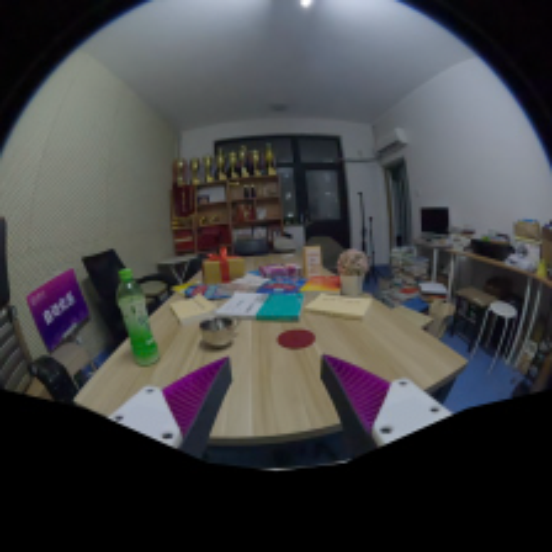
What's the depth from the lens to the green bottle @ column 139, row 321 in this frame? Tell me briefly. 0.366m.
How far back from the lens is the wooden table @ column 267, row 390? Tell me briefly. Roughly 0.335m.
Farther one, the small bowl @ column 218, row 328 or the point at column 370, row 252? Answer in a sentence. The point at column 370, row 252 is more distant.
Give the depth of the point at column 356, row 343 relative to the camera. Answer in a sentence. Its depth is about 0.446m.
